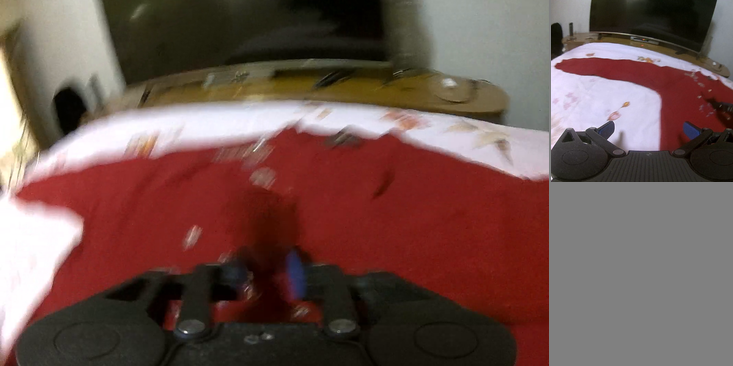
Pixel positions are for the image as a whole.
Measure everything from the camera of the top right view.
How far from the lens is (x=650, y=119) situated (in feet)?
0.642

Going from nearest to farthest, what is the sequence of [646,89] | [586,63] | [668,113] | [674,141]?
[674,141]
[668,113]
[646,89]
[586,63]

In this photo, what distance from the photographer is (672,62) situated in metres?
0.436

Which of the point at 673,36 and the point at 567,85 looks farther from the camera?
the point at 673,36

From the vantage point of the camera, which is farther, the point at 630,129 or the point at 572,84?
the point at 572,84

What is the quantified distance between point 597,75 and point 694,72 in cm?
37.2

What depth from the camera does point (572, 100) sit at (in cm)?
19.6

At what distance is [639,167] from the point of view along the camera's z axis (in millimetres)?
46

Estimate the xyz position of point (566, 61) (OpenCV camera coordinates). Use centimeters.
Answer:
(-27.9, -11.3, 29.7)

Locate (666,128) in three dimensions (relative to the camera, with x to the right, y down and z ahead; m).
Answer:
(0.044, 0.067, 0.178)

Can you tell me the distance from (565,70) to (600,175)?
339 mm

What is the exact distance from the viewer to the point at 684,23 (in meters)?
0.703

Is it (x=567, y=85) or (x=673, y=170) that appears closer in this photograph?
(x=673, y=170)

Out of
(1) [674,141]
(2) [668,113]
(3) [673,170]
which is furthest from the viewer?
(2) [668,113]

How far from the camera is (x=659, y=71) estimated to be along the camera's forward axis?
0.333 meters

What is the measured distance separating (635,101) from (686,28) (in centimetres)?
85.2

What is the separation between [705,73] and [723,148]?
464 mm

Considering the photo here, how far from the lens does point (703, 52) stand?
0.940 meters

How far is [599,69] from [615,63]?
5.9 cm

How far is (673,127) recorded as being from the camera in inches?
7.18

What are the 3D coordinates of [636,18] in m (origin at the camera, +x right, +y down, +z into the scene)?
(-0.061, -0.643, 0.765)

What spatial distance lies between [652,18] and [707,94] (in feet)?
2.579

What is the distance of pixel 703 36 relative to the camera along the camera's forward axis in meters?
0.719
